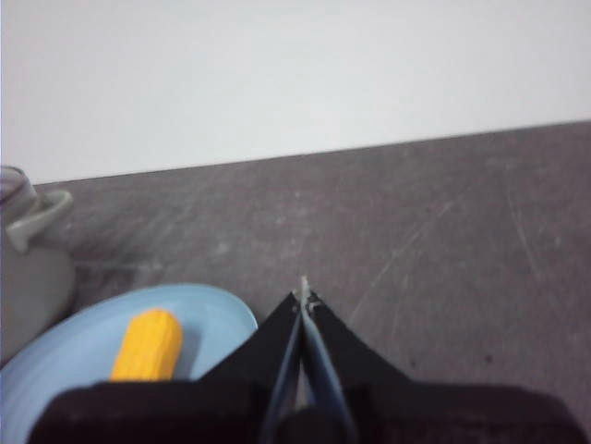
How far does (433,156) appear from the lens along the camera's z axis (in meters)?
0.66

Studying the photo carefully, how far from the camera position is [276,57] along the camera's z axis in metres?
0.70

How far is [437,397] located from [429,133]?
73.8 centimetres

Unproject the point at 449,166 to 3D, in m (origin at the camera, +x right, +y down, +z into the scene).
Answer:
(0.216, -0.081, 0.618)

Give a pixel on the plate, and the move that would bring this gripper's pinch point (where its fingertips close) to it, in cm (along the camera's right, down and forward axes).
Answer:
[55,351], offset (-20.4, 8.3, 21.3)

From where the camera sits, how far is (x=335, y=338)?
0.10 m

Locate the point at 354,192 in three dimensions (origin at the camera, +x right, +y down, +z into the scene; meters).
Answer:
(0.072, -0.039, 0.583)

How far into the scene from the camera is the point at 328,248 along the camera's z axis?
0.46 metres

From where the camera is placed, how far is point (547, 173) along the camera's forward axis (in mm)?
545

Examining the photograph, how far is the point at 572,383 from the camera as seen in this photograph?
0.875ft

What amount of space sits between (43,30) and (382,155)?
23.92 inches

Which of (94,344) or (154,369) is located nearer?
(154,369)

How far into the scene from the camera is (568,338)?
0.30m

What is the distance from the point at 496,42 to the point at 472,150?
17.3 cm

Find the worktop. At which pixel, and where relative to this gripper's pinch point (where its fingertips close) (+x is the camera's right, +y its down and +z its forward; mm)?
(444,232), offset (154, -13, 318)

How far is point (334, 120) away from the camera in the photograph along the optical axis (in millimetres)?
745

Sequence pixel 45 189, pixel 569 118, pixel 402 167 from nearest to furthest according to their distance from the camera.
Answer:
pixel 402 167, pixel 569 118, pixel 45 189

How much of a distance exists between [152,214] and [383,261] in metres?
0.37

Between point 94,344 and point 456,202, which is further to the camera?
point 456,202
